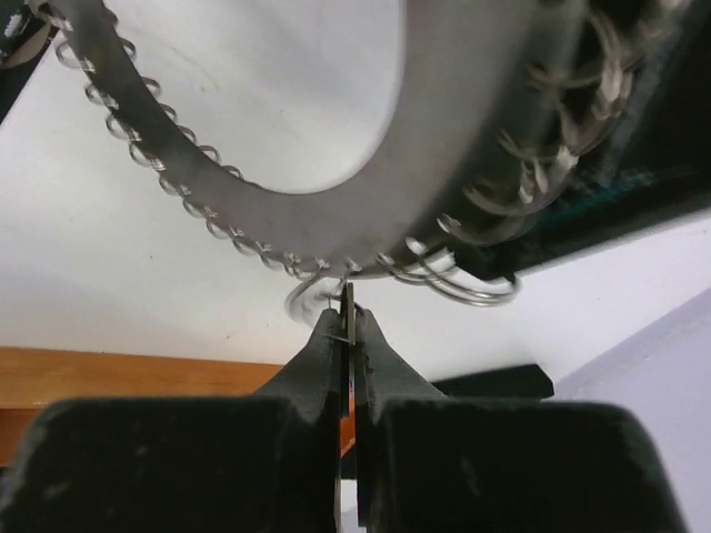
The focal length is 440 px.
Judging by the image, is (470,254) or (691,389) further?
(691,389)

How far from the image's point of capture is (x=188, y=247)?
1.004 feet

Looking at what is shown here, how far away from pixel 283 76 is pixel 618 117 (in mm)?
212

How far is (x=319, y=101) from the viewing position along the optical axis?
0.852 feet

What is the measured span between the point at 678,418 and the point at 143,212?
672 mm

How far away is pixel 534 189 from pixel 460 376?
50.4 centimetres

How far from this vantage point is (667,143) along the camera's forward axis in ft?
0.22

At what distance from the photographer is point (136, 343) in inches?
14.02

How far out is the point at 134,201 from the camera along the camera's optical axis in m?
0.27

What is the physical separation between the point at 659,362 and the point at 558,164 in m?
0.67

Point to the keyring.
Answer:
(478, 167)

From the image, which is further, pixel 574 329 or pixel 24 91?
pixel 574 329

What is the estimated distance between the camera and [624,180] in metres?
0.07

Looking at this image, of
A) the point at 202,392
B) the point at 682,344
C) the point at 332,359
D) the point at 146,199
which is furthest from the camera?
the point at 682,344

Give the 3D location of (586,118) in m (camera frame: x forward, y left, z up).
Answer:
(0.072, -0.039, 0.025)

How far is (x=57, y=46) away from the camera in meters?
0.21

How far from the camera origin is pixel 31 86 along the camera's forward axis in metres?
0.21

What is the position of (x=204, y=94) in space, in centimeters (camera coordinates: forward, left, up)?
(24.0, 8.4, 9.6)
